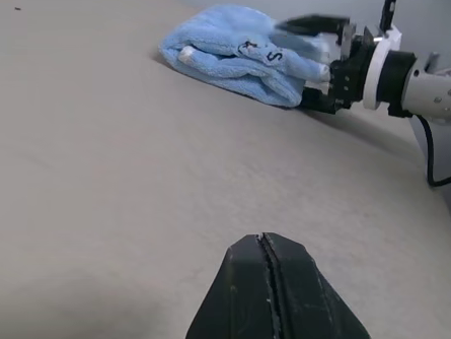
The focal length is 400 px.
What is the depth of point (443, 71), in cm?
34.3
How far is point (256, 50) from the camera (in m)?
0.383
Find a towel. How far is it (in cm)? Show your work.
Location: (223, 47)
Opposite edges: (178, 27), (327, 81)
Apparent span = √((327 - 178)² + (81 - 27)²) = 158 px
Actual span ≈ 15.8 cm
Depth = focal length · actual span / apparent span = 400 · 15.8 / 158 = 40.0 cm
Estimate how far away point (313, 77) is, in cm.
38.3
